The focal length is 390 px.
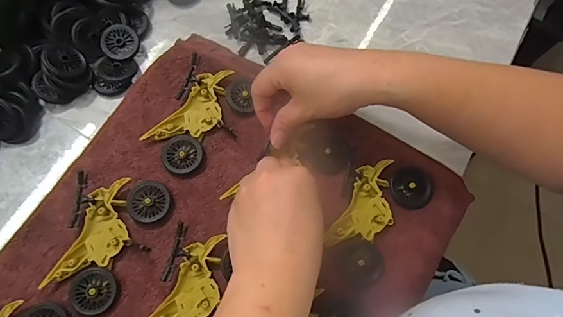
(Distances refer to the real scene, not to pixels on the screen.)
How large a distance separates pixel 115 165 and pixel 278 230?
189 millimetres

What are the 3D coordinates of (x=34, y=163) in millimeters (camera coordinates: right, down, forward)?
(-236, 5, 373)

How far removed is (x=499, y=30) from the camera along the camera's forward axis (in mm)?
434

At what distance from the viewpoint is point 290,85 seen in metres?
0.319

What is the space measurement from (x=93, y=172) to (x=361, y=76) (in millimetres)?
254

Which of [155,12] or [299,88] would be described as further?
[155,12]

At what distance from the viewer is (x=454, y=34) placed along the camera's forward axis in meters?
0.434

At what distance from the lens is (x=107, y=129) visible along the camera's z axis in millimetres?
378

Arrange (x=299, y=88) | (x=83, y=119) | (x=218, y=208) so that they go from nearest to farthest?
(x=299, y=88), (x=218, y=208), (x=83, y=119)

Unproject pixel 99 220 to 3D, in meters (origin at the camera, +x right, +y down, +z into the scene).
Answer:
(-0.159, 0.054, 0.341)

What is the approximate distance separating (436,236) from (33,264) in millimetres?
349

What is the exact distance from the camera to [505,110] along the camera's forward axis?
275 mm

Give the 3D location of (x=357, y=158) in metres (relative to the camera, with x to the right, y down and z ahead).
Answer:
(0.070, 0.000, 0.362)

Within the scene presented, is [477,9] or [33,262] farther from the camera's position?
[477,9]

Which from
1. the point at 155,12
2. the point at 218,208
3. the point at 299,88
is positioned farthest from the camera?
the point at 155,12

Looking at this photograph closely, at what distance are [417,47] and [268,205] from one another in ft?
0.881

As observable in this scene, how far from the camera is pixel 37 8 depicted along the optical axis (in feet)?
1.294

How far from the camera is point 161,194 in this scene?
350mm

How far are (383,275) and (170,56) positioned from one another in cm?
29.7

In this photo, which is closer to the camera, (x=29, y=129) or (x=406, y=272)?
(x=406, y=272)

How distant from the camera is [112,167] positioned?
36.5cm

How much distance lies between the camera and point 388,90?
29.0 centimetres

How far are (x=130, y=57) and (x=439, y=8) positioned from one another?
13.60 inches
